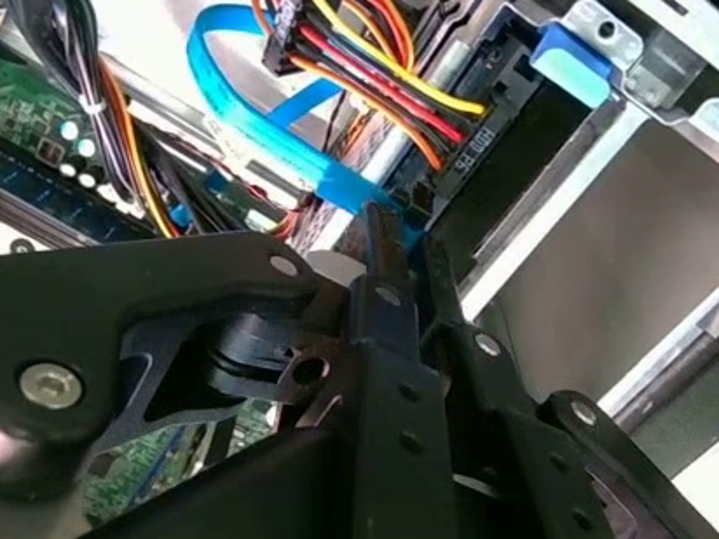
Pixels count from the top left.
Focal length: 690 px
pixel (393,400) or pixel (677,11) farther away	pixel (677,11)
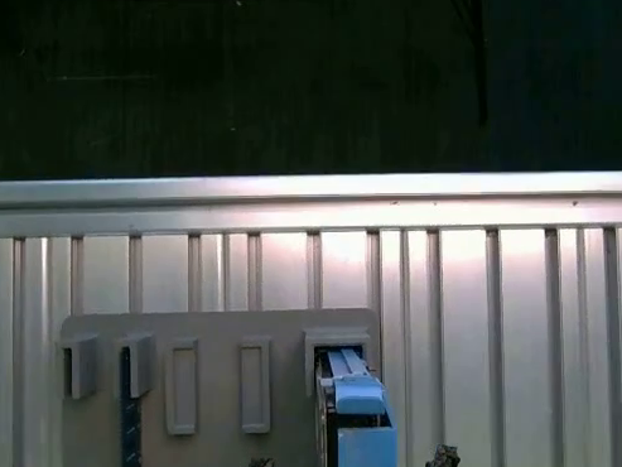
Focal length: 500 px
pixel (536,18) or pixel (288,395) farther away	pixel (536,18)
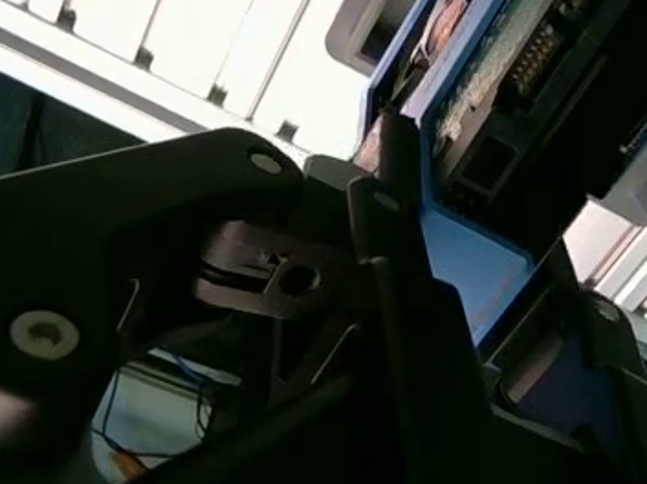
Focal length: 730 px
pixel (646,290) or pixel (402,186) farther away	pixel (646,290)
